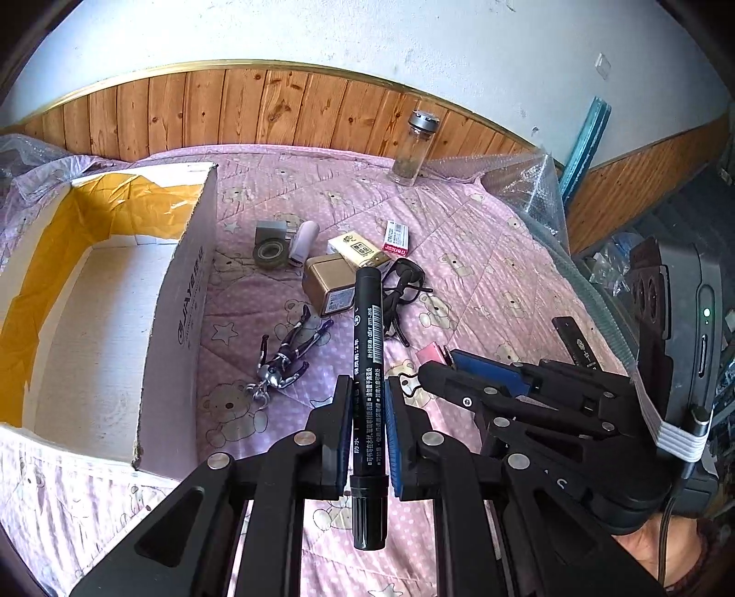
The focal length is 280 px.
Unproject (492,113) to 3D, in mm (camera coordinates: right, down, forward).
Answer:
(360, -572, 607)

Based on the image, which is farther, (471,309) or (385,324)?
(471,309)

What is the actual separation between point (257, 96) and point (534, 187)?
0.893 meters

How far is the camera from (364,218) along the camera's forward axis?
1.553ft

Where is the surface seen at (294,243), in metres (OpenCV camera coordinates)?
(-0.094, -0.088, 0.347)

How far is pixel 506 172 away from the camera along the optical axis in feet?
2.516

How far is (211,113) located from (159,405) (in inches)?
24.84

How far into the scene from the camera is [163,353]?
13.6 cm

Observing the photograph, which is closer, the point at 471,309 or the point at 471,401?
the point at 471,401

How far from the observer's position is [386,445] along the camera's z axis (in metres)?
0.102

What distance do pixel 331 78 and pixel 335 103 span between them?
0.220 ft

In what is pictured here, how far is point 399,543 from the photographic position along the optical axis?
0.182 m

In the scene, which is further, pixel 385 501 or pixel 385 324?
pixel 385 324

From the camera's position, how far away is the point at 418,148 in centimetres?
56.4

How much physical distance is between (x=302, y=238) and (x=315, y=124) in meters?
0.407

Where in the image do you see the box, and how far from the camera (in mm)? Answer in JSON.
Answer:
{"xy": [183, 294], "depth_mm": 184}

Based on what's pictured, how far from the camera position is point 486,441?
0.296 feet

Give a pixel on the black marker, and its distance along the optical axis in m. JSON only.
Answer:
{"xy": [367, 368], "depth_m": 0.117}

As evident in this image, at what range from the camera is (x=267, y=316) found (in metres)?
0.295
